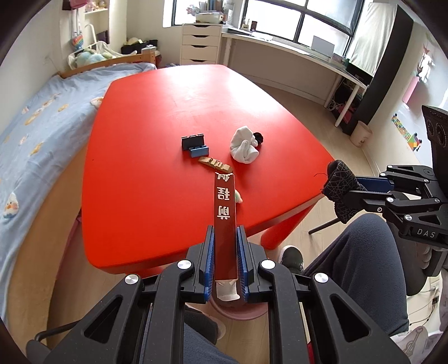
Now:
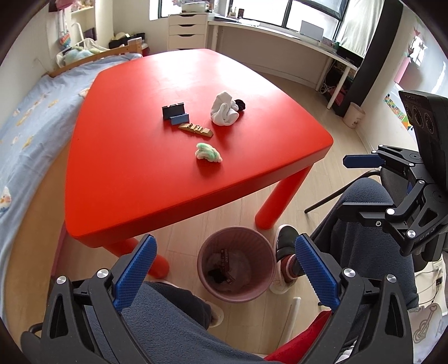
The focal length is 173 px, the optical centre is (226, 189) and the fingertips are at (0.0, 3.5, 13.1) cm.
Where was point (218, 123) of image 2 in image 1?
[238, 160]
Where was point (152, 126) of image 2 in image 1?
[171, 155]
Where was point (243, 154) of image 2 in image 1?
[262, 194]
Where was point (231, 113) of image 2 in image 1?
[251, 151]
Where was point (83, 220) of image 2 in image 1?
[104, 251]
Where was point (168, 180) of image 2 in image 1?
[190, 219]
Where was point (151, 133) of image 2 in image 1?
[170, 163]
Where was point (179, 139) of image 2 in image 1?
[199, 173]
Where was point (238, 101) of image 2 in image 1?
[256, 135]
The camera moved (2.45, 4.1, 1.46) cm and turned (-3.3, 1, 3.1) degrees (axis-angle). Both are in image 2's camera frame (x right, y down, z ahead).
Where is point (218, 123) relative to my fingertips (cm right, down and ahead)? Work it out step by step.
Match in image 1: (238, 160)
Lens distortion: too large to triangulate
Depth ≈ 26.1 cm
Right of the camera ≈ -1.2 cm
Down from the camera ≈ -10.5 cm
From the fingertips = (right, down, depth) − fingertips = (-1.2, -10.5, 26.1) − (0.0, 3.5, 13.1) = (-1.2, -14.0, 13.0) cm
Between the fingers? no
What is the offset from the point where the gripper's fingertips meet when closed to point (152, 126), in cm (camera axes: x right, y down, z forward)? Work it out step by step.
Match in image 1: (171, 155)
Lens distortion: too large to triangulate
Depth ≈ 26.5 cm
Right of the camera ≈ -12.7 cm
Down from the camera ≈ -11.0 cm
From the fingertips = (right, down, depth) − fingertips = (-12.7, -11.0, 26.5) − (0.0, 3.5, 13.1) = (-12.7, -14.5, 13.4) cm
Between the fingers? no
